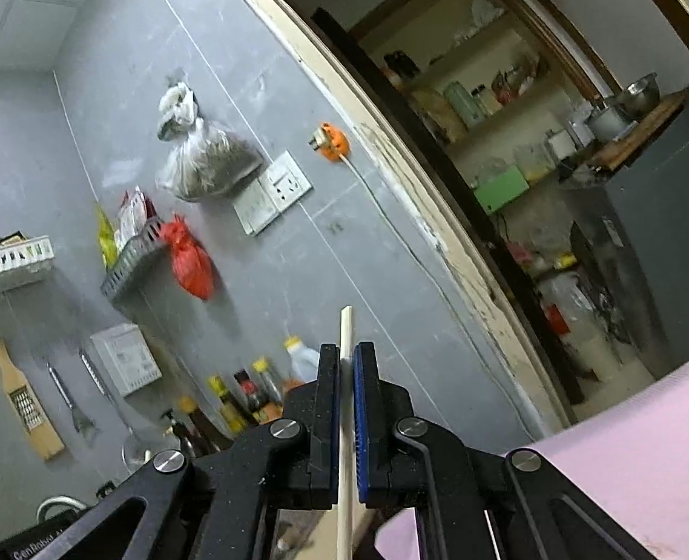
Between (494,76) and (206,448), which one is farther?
(494,76)

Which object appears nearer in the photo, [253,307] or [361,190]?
[361,190]

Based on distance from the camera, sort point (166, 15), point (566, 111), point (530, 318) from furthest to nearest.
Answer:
point (566, 111)
point (530, 318)
point (166, 15)

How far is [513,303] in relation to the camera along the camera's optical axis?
0.667 m

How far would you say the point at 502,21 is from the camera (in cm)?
142.9

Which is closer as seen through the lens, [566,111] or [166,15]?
[166,15]

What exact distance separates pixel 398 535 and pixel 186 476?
17.63 inches

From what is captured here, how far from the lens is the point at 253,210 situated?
71.4 centimetres

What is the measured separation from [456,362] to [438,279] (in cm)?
16.0

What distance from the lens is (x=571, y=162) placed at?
1427mm

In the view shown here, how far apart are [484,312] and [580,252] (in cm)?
108.7

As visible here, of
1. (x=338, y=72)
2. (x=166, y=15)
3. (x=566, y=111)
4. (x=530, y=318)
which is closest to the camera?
(x=338, y=72)

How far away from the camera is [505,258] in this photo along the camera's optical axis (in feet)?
4.301

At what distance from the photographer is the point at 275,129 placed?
2.165ft

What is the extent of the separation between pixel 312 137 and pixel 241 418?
1.998ft

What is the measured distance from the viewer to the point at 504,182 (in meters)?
1.563

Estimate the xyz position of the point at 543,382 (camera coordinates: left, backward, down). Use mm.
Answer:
(-380, -620, 201)

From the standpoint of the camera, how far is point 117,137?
849 mm

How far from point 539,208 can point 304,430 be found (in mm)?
1922

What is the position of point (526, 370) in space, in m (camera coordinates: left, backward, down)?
(-0.333, -0.611, 0.170)

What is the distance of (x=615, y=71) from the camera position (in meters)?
1.061

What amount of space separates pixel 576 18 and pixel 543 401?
150.2cm

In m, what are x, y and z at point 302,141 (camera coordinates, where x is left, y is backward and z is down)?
(0.077, -0.646, -0.252)
